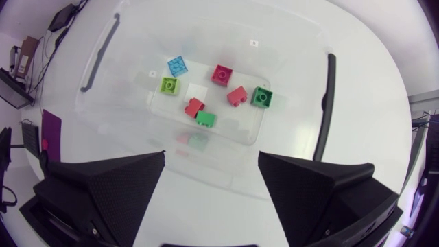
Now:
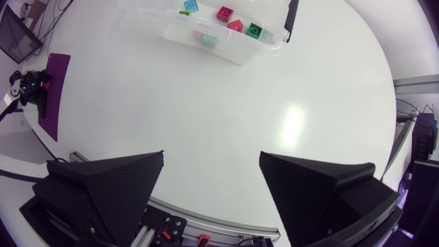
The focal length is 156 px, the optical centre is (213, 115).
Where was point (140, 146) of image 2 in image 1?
[149, 225]
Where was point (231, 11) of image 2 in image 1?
[230, 71]
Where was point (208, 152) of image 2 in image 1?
[219, 232]
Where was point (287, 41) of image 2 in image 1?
hidden
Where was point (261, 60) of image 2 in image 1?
[272, 133]
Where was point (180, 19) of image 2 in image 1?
hidden
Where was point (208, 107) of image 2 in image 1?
[214, 194]
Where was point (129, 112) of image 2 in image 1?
hidden
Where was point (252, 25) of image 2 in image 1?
[258, 89]
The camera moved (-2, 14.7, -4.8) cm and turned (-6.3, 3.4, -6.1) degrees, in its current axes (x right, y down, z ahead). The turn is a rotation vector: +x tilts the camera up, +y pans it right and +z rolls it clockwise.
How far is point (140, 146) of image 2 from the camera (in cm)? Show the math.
Match in image 1: (149, 225)
Lens distortion: too large to triangulate
Depth by eye ≈ 36.3 cm
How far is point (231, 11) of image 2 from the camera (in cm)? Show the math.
Match in image 1: (230, 71)
Lens distortion: too large to triangulate
Depth by eye ≈ 32.3 cm
